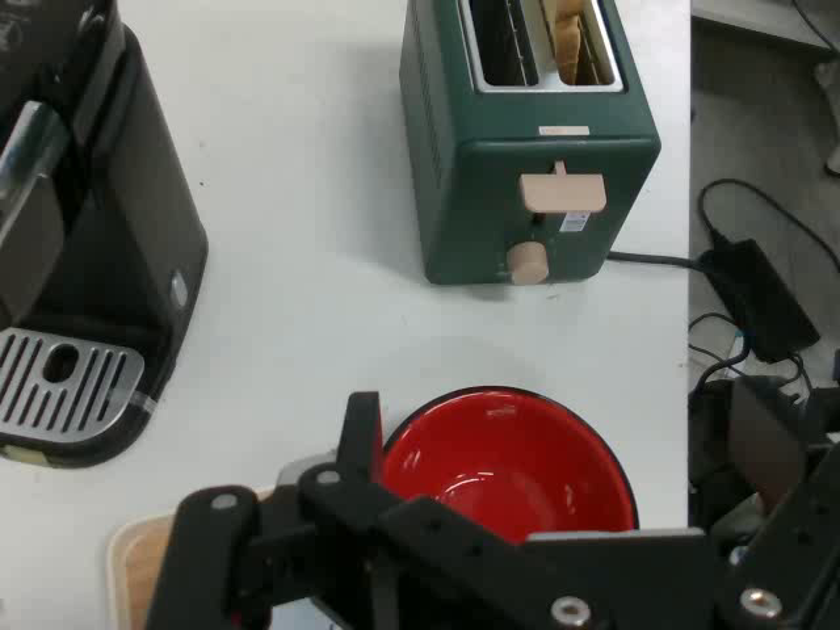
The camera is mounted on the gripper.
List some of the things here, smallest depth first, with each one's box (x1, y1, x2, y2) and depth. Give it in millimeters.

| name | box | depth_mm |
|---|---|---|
| black coffee machine | [0, 0, 207, 467] | 430 |
| green toaster | [400, 0, 660, 285] | 462 |
| wooden tray | [108, 454, 333, 630] | 464 |
| red bowl | [383, 387, 638, 543] | 507 |
| black power adapter | [698, 238, 820, 364] | 1253 |

